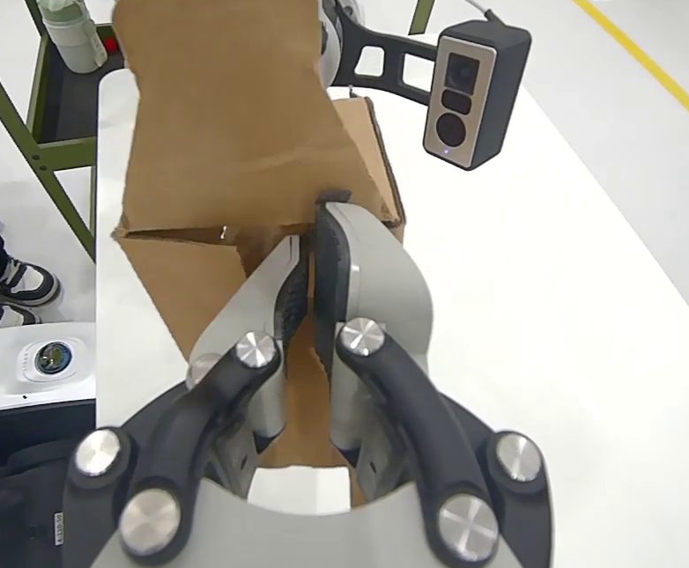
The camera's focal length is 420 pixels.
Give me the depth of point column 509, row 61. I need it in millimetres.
About 203 mm.
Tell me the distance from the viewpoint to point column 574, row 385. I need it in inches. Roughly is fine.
About 16 in.
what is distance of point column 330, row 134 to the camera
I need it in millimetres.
About 115 mm.
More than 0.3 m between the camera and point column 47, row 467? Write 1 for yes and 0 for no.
1
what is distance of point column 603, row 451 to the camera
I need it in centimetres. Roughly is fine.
About 39 cm.
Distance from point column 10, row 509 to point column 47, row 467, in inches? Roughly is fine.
About 3 in.
